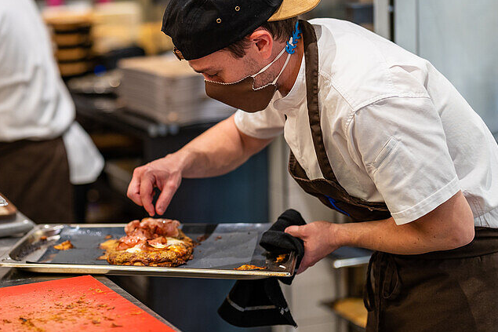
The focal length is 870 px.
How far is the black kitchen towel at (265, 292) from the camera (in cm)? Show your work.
Opposite edges: (285, 210), (272, 326)
Physical span ≈ 27.0 cm
Span in the image = sqrt((285 - 272)^2 + (326 - 210)^2) = 117 px
Depth = focal length * physical span / span in the image = 870 * 27.0 / 117 = 200.8 cm
